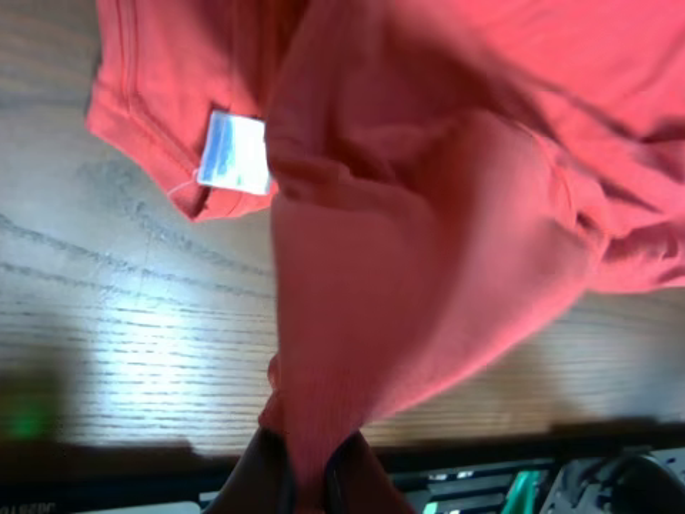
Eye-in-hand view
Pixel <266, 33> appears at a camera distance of 19.3 centimeters.
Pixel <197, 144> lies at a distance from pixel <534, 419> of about 36.0 centimeters.
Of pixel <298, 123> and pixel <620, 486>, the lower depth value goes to pixel <298, 123>.
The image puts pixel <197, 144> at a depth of 20.3 centimeters.
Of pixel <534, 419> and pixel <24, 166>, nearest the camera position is pixel <24, 166>.
